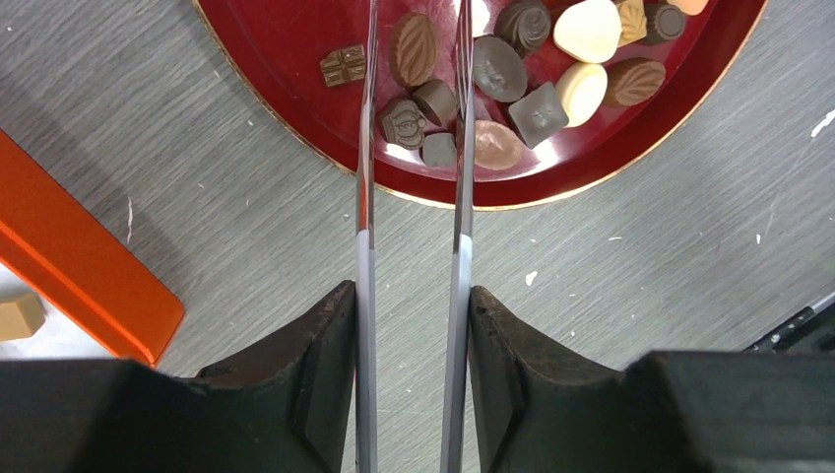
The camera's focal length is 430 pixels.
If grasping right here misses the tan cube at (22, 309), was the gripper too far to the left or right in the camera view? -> right
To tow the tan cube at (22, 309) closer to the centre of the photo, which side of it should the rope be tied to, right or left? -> right
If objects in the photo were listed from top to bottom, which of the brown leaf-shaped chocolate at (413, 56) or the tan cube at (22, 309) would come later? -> the tan cube
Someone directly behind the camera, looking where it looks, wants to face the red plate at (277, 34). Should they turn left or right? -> left
